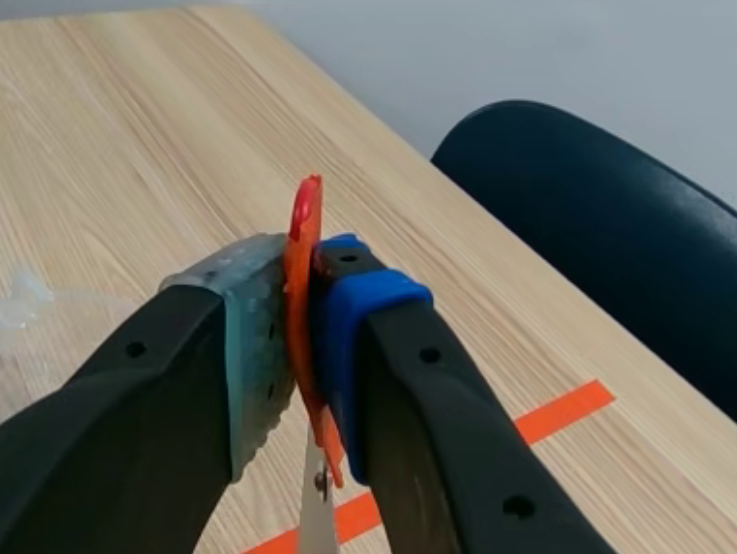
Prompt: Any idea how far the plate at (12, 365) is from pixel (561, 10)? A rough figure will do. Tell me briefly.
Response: The distance of the plate at (12, 365) from pixel (561, 10) is about 74 centimeters.

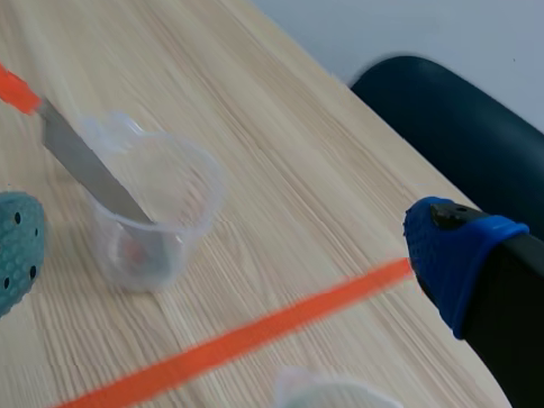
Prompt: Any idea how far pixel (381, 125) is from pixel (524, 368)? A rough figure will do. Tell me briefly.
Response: The distance of pixel (381, 125) from pixel (524, 368) is about 56 centimeters.

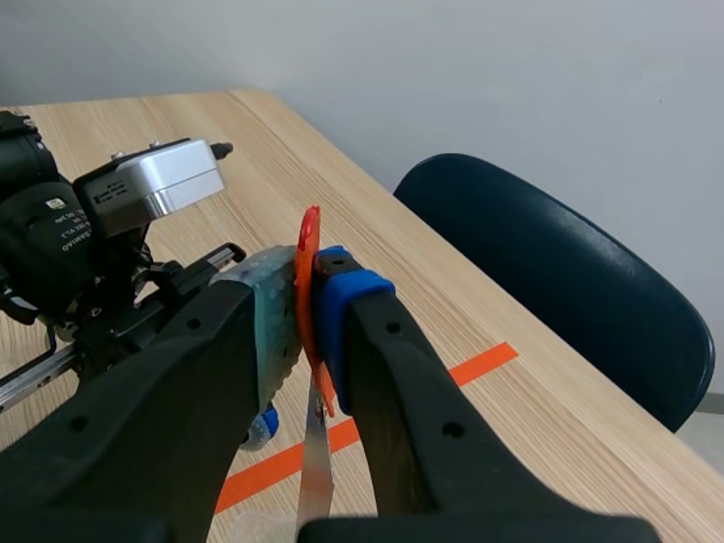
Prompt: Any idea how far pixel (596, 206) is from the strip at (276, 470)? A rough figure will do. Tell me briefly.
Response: The distance of pixel (596, 206) from the strip at (276, 470) is about 93 centimeters.

